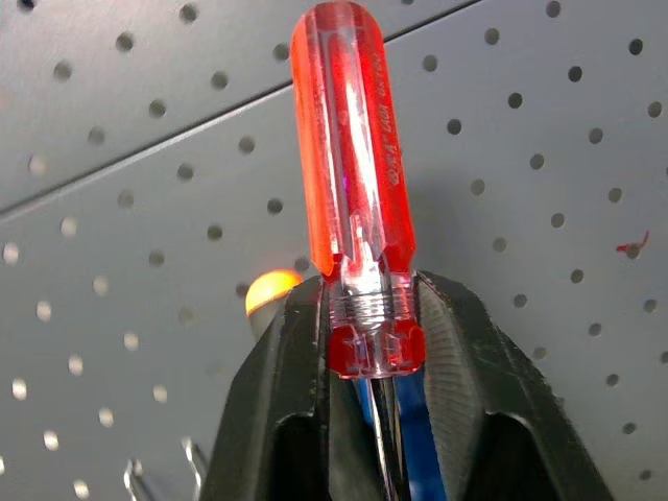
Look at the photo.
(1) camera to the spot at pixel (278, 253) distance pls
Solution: 18.6 cm.
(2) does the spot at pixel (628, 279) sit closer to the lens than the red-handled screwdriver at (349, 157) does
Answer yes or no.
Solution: No.
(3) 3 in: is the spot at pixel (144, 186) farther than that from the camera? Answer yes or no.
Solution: Yes.
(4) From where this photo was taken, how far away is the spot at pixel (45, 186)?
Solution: 17.7 cm.
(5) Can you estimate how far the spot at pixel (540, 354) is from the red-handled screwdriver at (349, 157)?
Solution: 16.0 cm.
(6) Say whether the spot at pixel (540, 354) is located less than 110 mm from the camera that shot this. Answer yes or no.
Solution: No.
